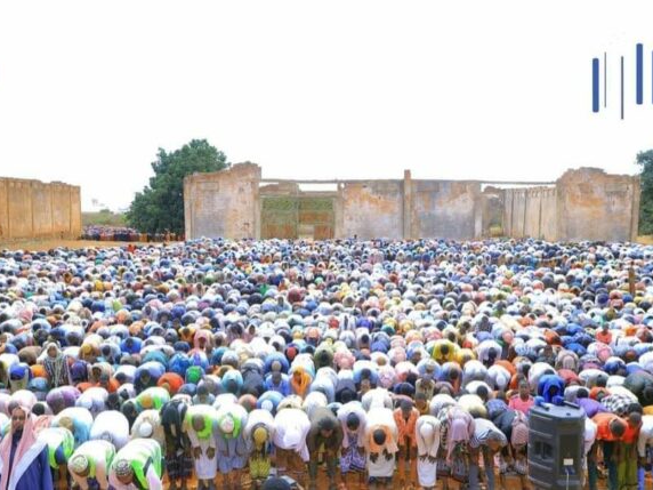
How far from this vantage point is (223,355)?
1036 cm

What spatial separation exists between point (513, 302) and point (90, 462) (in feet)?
32.8

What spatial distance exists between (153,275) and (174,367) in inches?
355

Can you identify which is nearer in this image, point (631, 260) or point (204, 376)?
point (204, 376)

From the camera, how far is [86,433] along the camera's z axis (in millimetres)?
7676

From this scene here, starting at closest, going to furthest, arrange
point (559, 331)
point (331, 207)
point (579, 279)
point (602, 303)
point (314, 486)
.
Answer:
point (314, 486) < point (559, 331) < point (602, 303) < point (579, 279) < point (331, 207)

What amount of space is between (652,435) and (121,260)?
56.1ft

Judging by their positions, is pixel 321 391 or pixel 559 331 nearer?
pixel 321 391

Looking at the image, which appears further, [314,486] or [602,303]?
[602,303]

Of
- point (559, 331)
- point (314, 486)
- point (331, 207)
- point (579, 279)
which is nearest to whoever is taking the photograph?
point (314, 486)

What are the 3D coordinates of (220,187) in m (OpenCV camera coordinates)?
(-4.94, -2.67, 37.09)

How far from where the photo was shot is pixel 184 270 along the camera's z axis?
65.2 ft

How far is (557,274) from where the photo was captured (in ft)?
64.6

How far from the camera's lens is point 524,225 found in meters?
40.1

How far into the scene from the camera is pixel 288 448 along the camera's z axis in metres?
7.95

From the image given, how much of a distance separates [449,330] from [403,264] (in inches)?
430

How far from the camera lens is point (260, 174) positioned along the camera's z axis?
3747 cm

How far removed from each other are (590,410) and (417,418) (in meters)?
1.81

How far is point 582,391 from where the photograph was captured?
8.86 meters

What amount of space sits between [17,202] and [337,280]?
21.9 metres

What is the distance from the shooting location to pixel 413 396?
9.12 metres

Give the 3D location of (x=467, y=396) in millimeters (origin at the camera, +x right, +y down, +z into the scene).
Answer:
(1514, 1632, 8633)

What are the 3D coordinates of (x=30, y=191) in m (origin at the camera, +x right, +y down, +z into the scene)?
(-13.85, -2.51, 36.79)
